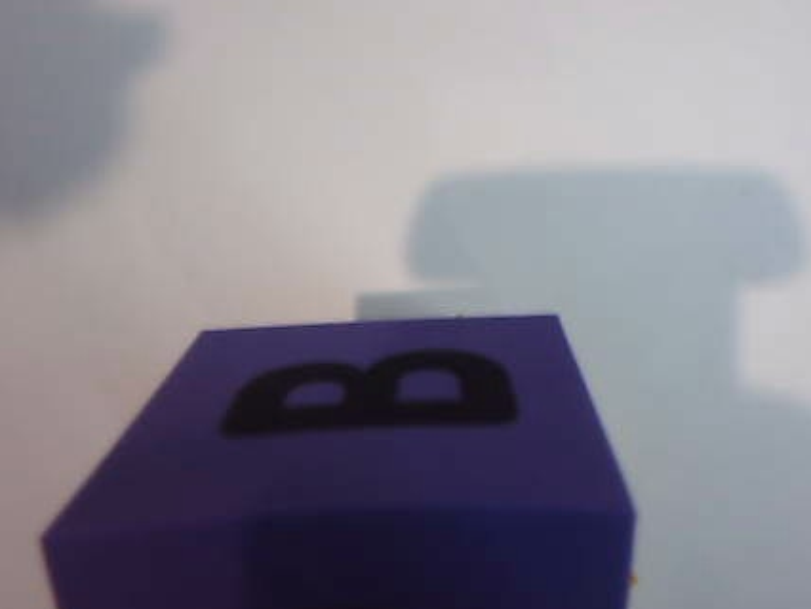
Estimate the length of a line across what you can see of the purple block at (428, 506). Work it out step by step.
Real size ≈ 5.1 cm
Edges: (67, 506), (632, 506)
Size in the image = 632 − 67 = 565 px
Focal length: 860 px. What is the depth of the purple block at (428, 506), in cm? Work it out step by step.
Depth = focal length × real size / size in the image = 860 × 5.1 / 565 = 7.8 cm
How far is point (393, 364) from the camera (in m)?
0.105
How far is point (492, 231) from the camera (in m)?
0.196
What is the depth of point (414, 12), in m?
0.207
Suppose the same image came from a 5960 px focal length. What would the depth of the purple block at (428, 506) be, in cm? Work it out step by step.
Depth = focal length × real size / size in the image = 5960 × 5.1 / 565 = 53.8 cm
